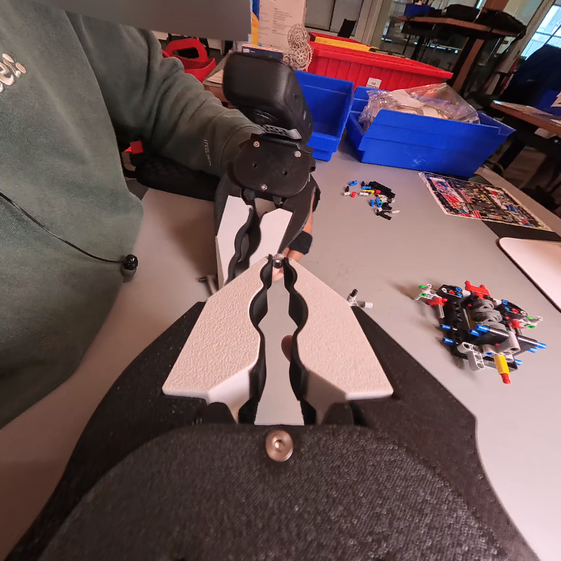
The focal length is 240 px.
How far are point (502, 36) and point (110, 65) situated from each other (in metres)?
3.694

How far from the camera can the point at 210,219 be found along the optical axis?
0.319 metres

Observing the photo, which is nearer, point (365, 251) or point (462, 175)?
point (365, 251)

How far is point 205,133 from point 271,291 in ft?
0.748

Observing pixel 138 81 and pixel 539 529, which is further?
pixel 138 81

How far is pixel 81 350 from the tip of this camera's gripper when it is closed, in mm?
170

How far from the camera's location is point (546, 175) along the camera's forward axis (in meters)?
1.648

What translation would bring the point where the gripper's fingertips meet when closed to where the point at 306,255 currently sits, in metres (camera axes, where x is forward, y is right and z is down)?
(0.144, 0.033, -0.017)

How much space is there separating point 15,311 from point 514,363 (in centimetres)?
39.1

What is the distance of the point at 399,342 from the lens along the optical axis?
23.0 centimetres

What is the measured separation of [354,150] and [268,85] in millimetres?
512

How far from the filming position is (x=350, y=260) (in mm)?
302

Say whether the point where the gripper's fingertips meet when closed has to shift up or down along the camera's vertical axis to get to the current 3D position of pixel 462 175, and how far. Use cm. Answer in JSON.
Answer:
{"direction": "up", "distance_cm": 22.8}

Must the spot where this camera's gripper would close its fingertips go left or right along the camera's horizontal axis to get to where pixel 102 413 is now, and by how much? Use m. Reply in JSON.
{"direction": "left", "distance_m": 0.044}

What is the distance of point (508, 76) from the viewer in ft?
10.097

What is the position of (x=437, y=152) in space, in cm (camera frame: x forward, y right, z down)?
(50.0, 33.4, -27.1)

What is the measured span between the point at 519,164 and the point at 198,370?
3974mm

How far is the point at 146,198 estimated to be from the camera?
0.331 m

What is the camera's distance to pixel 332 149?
46.5cm

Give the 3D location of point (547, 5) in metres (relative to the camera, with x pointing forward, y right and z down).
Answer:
(3.521, 3.993, -4.116)

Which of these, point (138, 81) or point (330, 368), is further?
point (138, 81)

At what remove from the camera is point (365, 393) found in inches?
2.50

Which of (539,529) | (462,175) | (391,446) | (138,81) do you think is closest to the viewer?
(391,446)

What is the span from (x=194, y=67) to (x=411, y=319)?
1.261m

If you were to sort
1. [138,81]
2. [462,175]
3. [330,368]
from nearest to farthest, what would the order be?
[330,368] → [138,81] → [462,175]

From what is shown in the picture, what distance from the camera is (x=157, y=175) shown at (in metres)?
0.344

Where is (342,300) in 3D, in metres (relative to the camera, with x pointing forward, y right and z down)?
(0.098, 0.026, 0.008)
